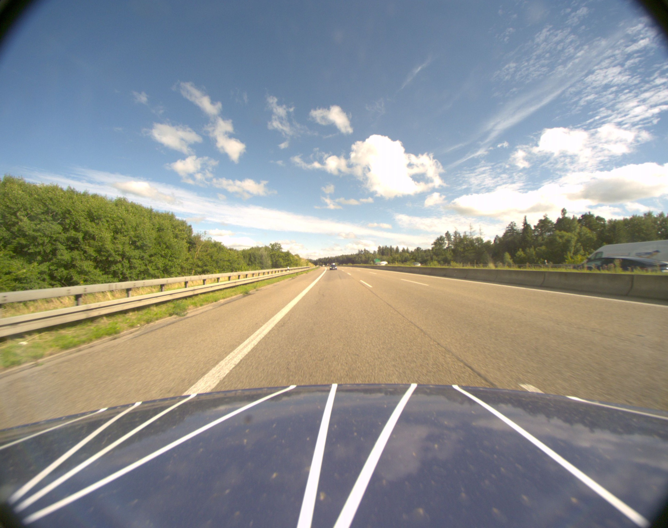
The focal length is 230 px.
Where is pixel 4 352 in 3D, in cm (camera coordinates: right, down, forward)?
(-586, 151, 415)

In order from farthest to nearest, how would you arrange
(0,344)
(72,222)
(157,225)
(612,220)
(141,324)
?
(612,220), (157,225), (72,222), (141,324), (0,344)

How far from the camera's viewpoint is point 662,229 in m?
69.8

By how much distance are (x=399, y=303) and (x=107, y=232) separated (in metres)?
26.2

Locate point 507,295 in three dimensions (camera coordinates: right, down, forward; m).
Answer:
(7.58, 1.27, 10.32)

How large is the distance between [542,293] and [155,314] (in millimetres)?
15358

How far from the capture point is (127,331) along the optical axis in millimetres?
5878

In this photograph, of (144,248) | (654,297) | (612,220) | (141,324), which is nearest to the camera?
(141,324)

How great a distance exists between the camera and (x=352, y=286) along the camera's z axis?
15.8m

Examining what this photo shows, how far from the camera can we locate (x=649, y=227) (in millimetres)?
66200

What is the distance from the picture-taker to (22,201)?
18365mm

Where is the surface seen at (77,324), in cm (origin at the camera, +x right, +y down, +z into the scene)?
(-562, 126, 511)

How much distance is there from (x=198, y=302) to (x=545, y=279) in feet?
54.1

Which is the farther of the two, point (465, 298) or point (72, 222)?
point (72, 222)

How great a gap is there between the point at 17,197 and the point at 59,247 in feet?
14.0

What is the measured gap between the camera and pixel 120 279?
22.6m

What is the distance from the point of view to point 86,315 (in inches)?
208

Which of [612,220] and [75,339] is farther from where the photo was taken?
[612,220]

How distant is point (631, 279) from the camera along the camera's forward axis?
8514 millimetres

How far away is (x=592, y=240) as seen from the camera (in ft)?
231

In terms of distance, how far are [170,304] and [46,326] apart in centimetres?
399

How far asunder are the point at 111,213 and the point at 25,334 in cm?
2809
